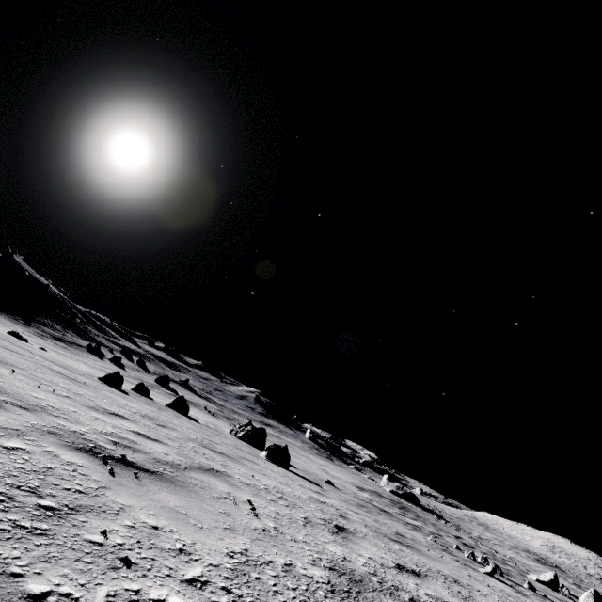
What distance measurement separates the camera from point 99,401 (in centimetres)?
582

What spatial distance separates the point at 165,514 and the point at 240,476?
124 inches

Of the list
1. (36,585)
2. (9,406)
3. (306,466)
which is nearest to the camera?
(36,585)

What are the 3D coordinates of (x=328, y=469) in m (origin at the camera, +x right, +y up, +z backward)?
(2.84, -17.28, -30.81)

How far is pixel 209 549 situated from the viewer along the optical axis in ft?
6.42

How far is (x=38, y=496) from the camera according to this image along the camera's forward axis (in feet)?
5.41

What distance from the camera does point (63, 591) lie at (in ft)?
3.67

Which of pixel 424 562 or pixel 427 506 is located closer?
pixel 424 562

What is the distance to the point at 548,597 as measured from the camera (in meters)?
10.5

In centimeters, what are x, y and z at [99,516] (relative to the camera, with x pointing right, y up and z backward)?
(-116, -124, -173)

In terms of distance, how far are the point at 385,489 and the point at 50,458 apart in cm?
6403

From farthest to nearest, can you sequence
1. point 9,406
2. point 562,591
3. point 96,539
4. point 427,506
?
point 427,506
point 562,591
point 9,406
point 96,539

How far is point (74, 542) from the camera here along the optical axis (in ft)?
4.62

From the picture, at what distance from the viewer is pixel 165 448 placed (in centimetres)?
443

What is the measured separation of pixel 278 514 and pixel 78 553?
292 centimetres

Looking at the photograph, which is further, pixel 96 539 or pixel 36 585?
pixel 96 539

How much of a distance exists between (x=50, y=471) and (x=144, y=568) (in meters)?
1.07

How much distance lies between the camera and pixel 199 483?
3.45 meters

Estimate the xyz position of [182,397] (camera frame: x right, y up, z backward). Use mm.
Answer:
(-6477, -5290, -16516)

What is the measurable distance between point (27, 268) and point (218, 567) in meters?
71.5

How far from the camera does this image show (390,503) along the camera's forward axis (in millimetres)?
27484

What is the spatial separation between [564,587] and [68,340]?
54365 mm

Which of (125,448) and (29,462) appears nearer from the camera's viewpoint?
(29,462)
